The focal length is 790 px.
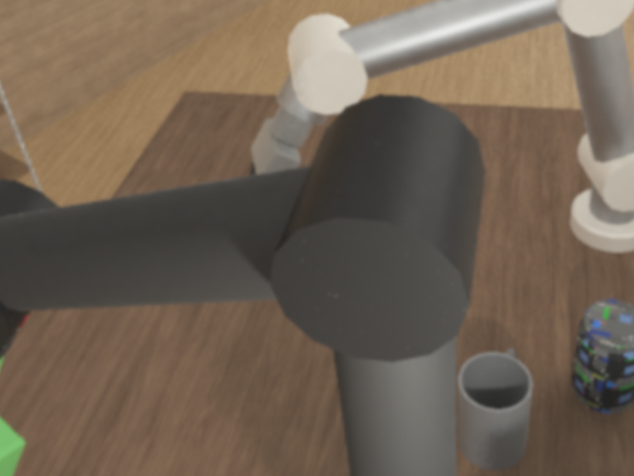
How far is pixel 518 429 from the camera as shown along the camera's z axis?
86.2cm

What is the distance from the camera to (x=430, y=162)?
342mm

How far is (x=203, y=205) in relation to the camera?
40.6 centimetres

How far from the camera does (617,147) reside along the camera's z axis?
1.034 meters

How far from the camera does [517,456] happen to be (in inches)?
35.31

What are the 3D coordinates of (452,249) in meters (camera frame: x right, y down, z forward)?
(0.055, 0.005, 0.319)

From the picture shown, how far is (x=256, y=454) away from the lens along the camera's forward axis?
0.953m

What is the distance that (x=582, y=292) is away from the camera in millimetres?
1084

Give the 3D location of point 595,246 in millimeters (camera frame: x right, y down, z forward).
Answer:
(406, 12, 1137)

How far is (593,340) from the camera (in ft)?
2.873

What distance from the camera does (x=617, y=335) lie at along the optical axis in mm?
869
